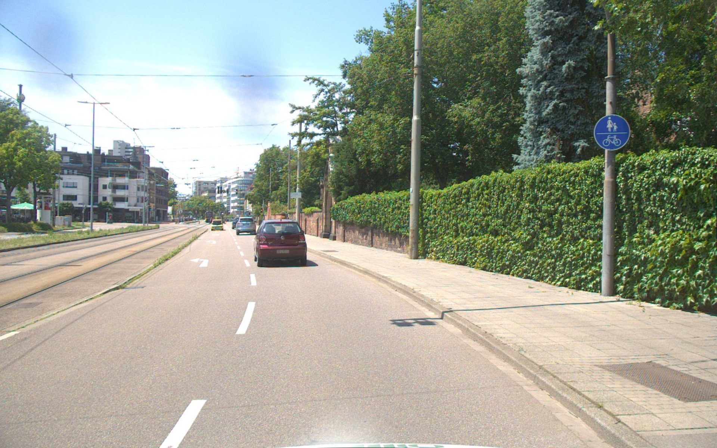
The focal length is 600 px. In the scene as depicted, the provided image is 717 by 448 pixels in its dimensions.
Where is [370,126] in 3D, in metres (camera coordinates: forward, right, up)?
(32.47, 0.35, 4.81)

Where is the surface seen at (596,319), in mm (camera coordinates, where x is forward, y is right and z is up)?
(8506, 3269, -1326)

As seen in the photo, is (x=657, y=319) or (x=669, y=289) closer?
(x=657, y=319)

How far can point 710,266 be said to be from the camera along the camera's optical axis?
28.5 feet

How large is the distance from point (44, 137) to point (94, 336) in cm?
5500

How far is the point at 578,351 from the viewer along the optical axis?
21.7ft

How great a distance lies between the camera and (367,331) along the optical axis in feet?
27.1

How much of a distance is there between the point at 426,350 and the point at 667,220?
5041mm

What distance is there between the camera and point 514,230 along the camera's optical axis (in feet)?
48.2

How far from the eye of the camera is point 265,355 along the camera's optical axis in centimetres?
683

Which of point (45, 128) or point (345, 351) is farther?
point (45, 128)

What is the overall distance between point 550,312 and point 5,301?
32.5 feet

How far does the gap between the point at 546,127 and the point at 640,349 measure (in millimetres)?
10191

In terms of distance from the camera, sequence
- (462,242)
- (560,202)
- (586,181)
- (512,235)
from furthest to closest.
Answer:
(462,242), (512,235), (560,202), (586,181)

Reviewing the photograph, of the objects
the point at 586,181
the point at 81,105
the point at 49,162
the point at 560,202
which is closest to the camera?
the point at 586,181

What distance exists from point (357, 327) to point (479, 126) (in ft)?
78.1

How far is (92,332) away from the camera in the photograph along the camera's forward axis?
27.1ft

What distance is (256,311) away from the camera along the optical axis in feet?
33.4

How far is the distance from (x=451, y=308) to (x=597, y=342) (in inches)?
118

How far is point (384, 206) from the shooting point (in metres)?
25.7

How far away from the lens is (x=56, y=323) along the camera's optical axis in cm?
900

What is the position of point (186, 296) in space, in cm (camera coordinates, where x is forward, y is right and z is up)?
(1220, -360, -147)

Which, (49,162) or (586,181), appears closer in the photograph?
(586,181)
